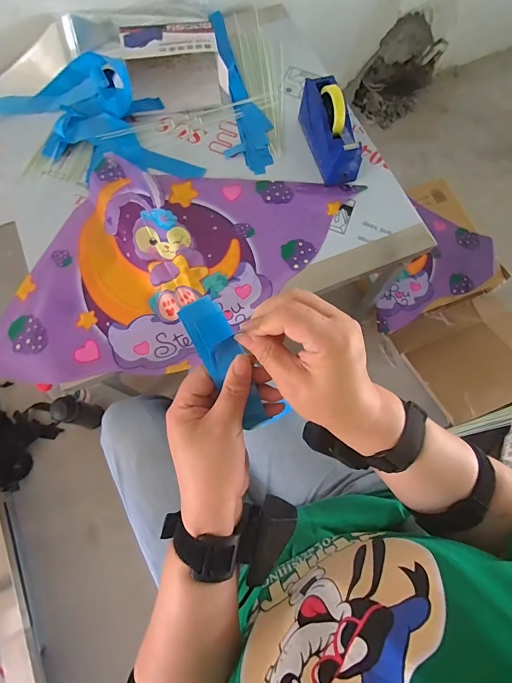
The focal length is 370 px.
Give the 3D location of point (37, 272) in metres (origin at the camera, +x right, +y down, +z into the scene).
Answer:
(-0.421, -0.133, 0.720)

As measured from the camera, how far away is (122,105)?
79.7cm

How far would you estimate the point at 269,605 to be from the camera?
12.55 inches

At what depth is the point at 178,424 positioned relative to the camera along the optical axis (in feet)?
0.930

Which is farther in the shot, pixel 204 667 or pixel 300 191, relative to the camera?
pixel 300 191

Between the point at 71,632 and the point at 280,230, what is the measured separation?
1.087 meters

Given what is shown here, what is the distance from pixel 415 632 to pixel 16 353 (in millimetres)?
726

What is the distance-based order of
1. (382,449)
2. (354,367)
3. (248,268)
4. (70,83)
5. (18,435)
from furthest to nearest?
(18,435) → (70,83) → (248,268) → (382,449) → (354,367)

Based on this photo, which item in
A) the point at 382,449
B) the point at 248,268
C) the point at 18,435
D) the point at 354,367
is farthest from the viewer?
the point at 18,435

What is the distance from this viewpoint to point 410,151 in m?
1.420

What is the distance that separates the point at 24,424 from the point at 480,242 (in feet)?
4.586

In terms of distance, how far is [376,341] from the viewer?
3.815 feet

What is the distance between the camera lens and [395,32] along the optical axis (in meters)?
1.208

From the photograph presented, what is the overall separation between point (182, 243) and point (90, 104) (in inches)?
14.78

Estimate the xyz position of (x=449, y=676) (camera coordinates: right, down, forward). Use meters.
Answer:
(0.096, 0.166, 0.185)

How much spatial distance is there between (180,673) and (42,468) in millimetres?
929

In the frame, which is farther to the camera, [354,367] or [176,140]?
[176,140]

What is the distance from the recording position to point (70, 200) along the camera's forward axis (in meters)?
0.780

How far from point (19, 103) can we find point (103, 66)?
0.223m

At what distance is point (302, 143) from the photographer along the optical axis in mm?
830

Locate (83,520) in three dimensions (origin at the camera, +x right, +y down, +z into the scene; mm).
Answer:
(-467, 485, 1013)

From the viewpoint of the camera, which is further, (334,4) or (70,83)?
(334,4)

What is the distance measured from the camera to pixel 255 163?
2.662 feet
